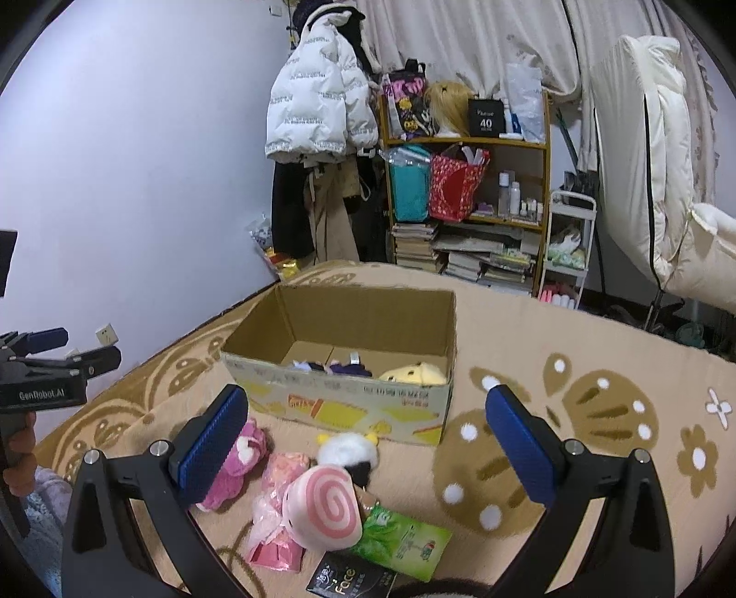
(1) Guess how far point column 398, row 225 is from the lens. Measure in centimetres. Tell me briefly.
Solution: From the lens, point column 398, row 225 is about 122.4cm away.
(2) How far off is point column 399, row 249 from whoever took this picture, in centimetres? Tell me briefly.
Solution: In camera coordinates, point column 399, row 249 has a depth of 127.7cm.
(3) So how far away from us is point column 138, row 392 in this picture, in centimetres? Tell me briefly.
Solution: In camera coordinates, point column 138, row 392 has a depth of 37.3cm.
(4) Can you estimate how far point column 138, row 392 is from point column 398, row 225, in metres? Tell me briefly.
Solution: The direct distance between point column 398, row 225 and point column 138, row 392 works out to 1.136m.
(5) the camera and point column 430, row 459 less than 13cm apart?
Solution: No.
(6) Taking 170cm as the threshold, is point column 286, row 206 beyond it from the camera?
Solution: No.
